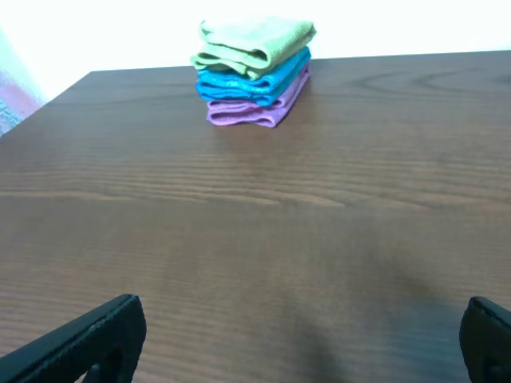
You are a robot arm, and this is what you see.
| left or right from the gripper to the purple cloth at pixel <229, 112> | left |
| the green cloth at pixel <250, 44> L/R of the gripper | left |
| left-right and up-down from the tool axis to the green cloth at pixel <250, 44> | left 5.7 centimetres and up 5.0 centimetres |
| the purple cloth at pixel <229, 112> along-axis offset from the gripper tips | 37.5 centimetres |
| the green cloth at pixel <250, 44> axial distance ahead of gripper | 36.6 centimetres |
